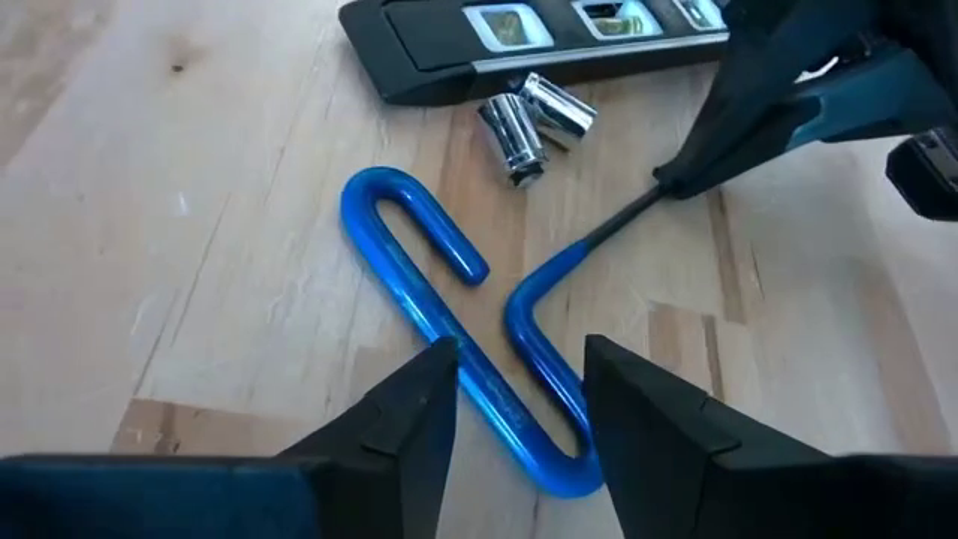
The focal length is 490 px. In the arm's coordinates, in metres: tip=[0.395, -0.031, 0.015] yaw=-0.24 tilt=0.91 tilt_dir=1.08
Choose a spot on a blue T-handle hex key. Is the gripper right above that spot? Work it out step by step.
Blue T-handle hex key: pixel (448, 324)
Going straight down, the gripper lands at: (500, 380)
Offset right in the image ≈ -0.014 m
Offset up in the image ≈ 0.013 m
Image right, in the arm's axes = (cos(yaw), sin(yaw)) = (cos(-0.24), sin(-0.24)) = (0.971, -0.238)
Image up, in the arm's axes = (-sin(yaw), cos(yaw)) = (0.238, 0.971)
Move = offset right × image right + offset up × image up = -0.014 × (0.971, -0.238) + 0.013 × (0.238, 0.971) = (-0.011, 0.016) m
Goal = tip + move = (0.395, -0.031) + (-0.011, 0.016) = (0.384, -0.015) m
Distance to move = √((-0.011)² + 0.016²) = 0.019 m
Lined up (within 0.02 m)? 0.019 < 0.02, so yes
